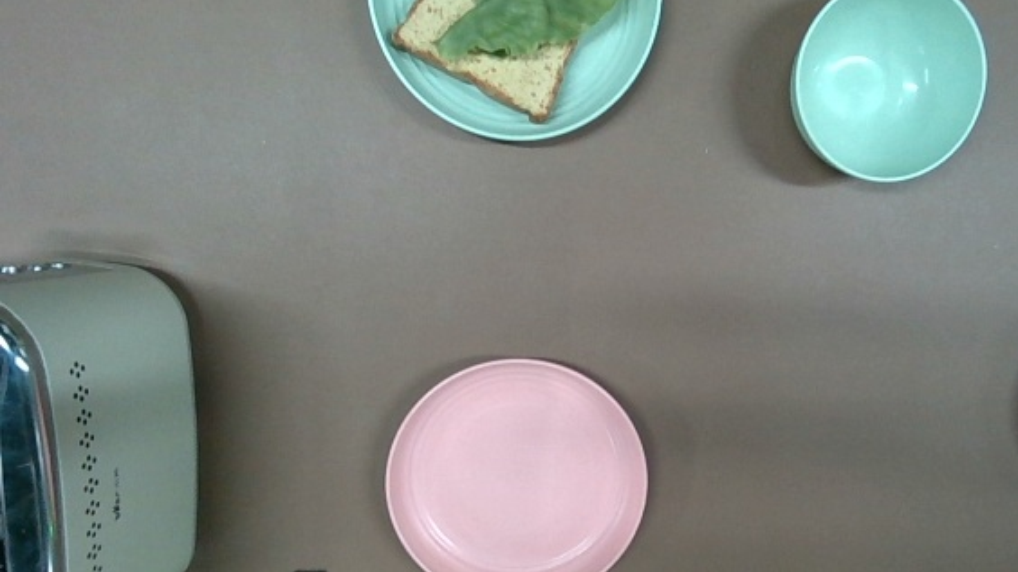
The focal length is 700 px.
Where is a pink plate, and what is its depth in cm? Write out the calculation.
Pixel: (515, 473)
Edges: (387, 481), (647, 481)
Span in the image = 647 - 387 = 260 px
Physical span ~ 20.1 cm
Distance = focal length * physical span / span in the image = 700 * 20.1 / 260 = 54.1 cm
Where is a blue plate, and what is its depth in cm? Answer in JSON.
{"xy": [607, 62], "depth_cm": 49.3}
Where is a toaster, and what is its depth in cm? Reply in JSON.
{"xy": [98, 414], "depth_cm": 39.1}
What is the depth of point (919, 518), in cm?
59.3
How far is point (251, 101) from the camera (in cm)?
49.1
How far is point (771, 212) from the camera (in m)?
0.535
